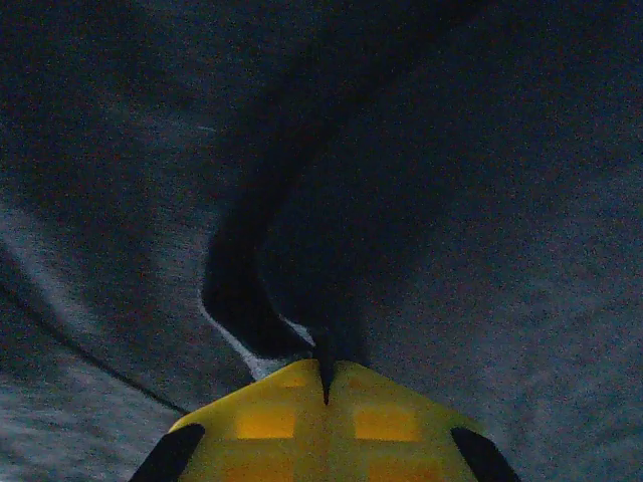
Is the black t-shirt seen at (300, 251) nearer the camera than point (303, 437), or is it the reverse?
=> point (303, 437)
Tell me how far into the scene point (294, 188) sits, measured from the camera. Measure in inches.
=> roughly 4.0 inches
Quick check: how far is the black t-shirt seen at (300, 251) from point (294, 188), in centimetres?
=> roughly 1.8 centimetres
